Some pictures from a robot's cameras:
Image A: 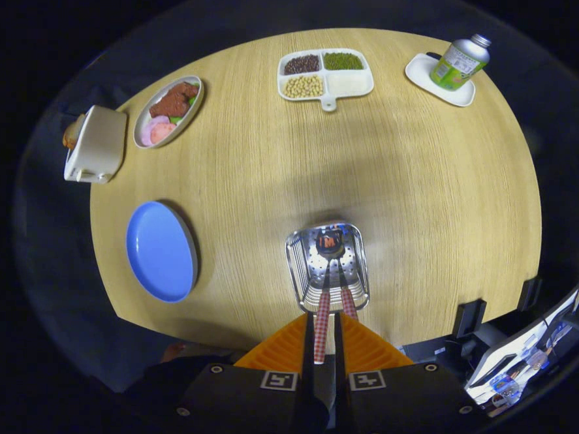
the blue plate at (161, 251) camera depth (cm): 35.8
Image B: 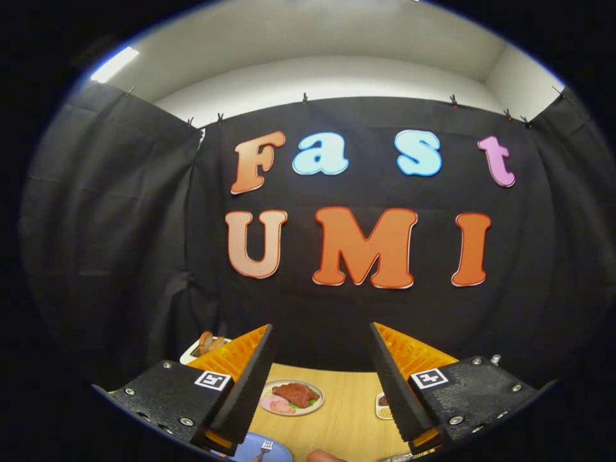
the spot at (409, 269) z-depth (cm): 61.3
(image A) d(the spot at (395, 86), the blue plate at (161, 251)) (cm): 53.2
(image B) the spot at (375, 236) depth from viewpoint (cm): 65.1
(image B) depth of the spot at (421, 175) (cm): 62.0
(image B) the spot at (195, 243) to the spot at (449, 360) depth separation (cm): 79.5
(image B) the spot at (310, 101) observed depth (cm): 76.9
